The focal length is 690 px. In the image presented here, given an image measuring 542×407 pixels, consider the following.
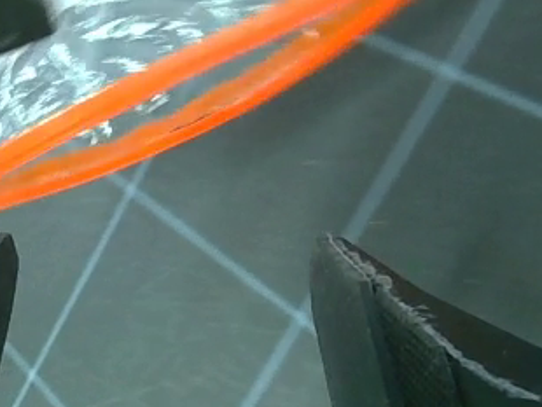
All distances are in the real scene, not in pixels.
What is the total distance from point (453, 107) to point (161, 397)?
17.0 cm

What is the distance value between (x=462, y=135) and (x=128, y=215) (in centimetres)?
15.3

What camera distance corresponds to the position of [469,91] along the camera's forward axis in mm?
256

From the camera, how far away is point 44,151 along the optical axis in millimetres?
218

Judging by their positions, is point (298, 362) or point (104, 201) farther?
point (104, 201)

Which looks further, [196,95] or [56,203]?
[56,203]

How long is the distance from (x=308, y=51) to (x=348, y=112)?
2.03 inches

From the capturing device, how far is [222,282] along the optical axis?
0.29 m

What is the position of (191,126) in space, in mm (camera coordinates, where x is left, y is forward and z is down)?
(27, 228, -26)

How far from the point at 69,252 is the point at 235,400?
0.378ft

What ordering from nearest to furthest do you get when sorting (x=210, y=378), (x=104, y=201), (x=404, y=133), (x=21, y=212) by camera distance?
1. (x=404, y=133)
2. (x=210, y=378)
3. (x=104, y=201)
4. (x=21, y=212)

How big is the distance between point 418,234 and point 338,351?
0.437 ft

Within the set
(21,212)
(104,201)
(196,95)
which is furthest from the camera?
(21,212)

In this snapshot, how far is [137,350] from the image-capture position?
0.31 metres

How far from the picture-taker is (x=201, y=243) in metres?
0.30

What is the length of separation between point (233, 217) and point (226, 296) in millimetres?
33

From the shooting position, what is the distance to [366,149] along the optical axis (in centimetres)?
27.1

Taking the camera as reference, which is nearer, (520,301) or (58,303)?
(520,301)

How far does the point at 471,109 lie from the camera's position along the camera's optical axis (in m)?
0.26

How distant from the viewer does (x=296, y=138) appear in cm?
28.5

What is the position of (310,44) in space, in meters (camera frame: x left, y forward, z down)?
(-0.013, 0.229, -0.053)

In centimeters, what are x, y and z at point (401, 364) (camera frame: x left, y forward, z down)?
(-1.8, 9.9, 2.2)

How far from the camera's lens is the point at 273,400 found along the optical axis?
27.5cm
